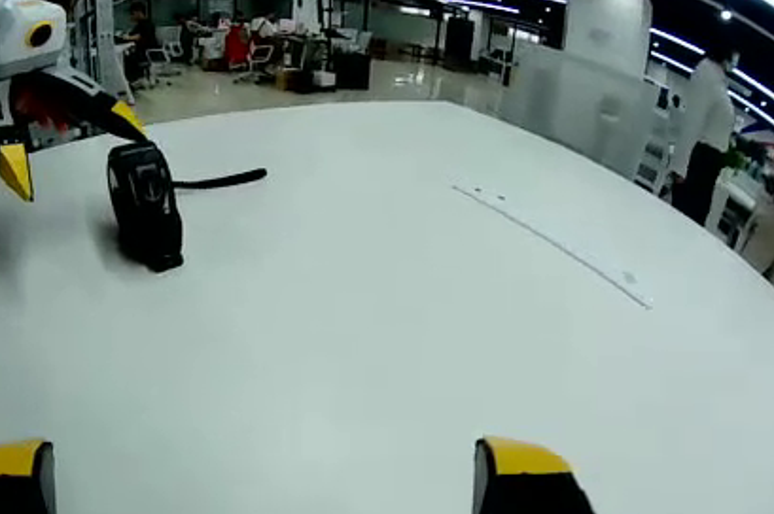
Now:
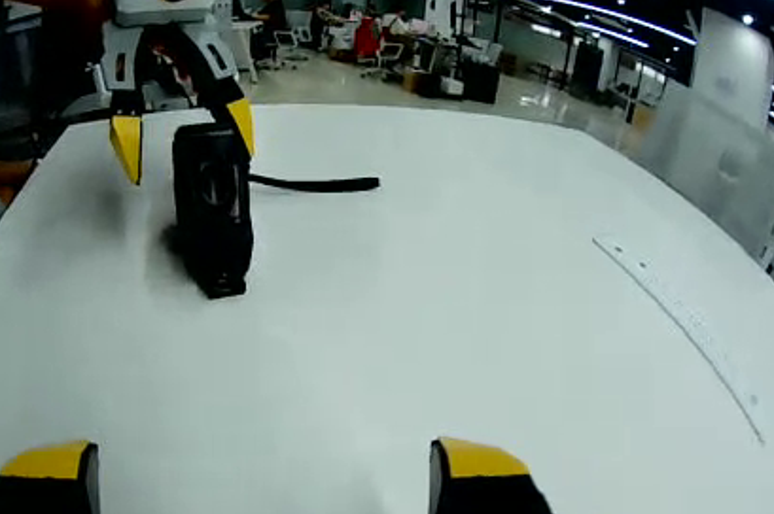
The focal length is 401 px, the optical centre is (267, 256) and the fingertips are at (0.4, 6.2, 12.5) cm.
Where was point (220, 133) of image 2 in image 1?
[145, 148]
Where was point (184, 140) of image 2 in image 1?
[118, 158]
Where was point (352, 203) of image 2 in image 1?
[250, 192]
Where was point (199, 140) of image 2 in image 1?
[130, 156]
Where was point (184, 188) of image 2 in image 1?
[124, 192]
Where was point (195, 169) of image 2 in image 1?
[134, 175]
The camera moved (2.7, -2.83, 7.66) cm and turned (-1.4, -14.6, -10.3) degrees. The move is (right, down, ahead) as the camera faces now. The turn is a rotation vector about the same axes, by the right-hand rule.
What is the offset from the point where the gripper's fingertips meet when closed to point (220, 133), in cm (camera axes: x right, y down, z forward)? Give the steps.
In image 1: (145, 148)
Lens distortion: too large to triangulate
Depth by eye ≈ 23.1 cm
Right of the camera ≈ -2.8 cm
Down from the camera ≈ -7.4 cm
Offset = (right, down, depth) - fingertips = (-2.8, -7.4, 23.1) - (0.4, 6.2, 12.5) = (-3.2, -13.6, 10.6) cm
Between the fingers? no
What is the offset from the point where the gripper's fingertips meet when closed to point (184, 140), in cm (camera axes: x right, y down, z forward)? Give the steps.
In image 1: (118, 158)
Lens distortion: too large to triangulate
Depth by eye ≈ 22.9 cm
Right of the camera ≈ -5.0 cm
Down from the camera ≈ -6.9 cm
Offset = (right, down, depth) - fingertips = (-5.0, -6.9, 22.9) - (0.4, 6.2, 12.5) = (-5.4, -13.1, 10.4) cm
Between the fingers? no
